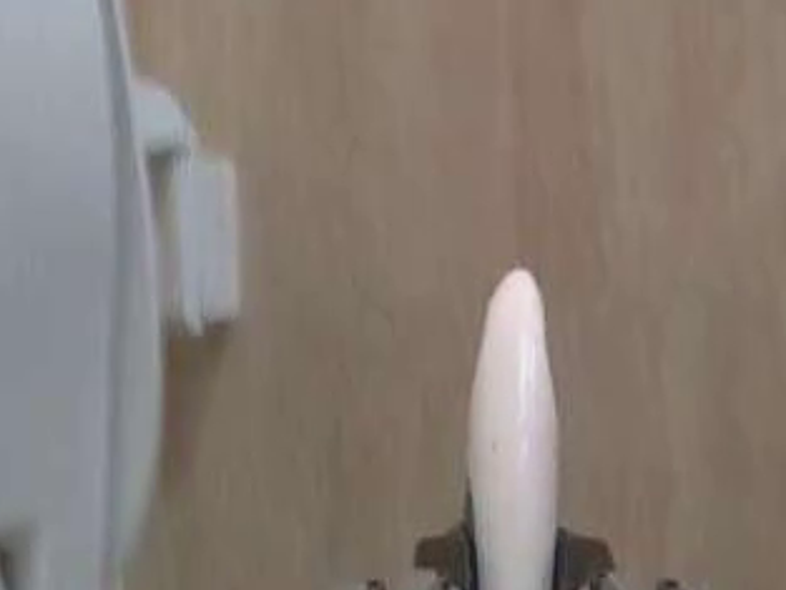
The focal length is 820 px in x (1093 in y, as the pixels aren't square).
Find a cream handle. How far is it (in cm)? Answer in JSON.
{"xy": [511, 448], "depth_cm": 19.1}
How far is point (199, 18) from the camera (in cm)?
58.5
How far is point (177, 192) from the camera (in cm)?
55.5
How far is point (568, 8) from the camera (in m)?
0.462
